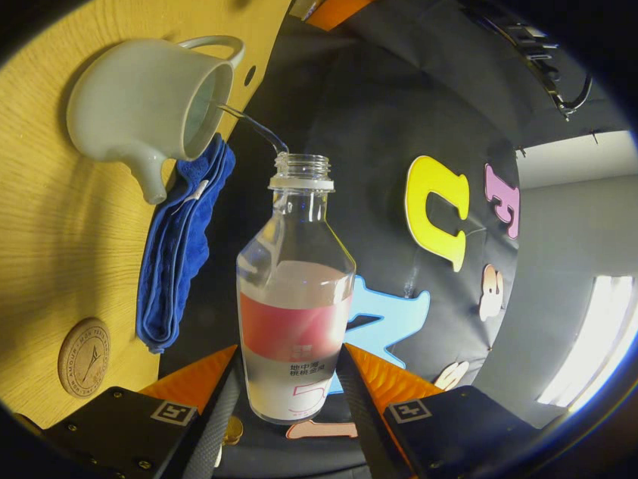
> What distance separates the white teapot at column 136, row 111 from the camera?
~6.6 centimetres.
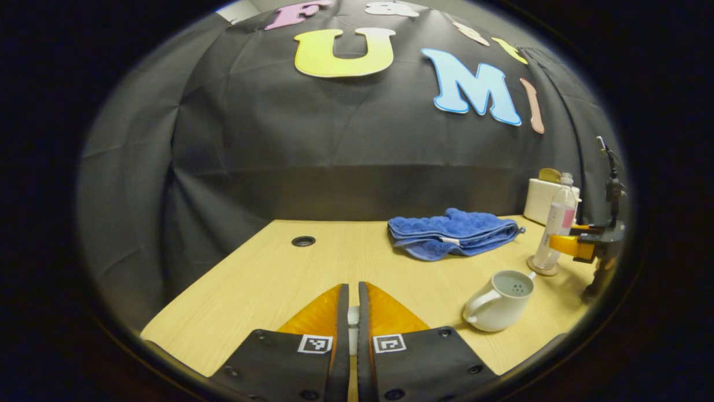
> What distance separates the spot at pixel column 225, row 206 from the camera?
~50.8 centimetres.
